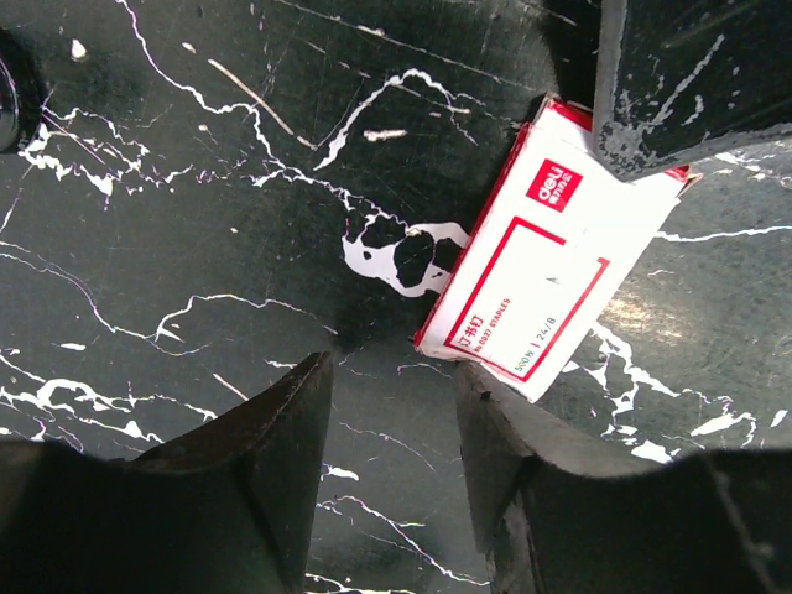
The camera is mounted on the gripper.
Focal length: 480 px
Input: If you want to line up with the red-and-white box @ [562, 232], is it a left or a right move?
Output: Right
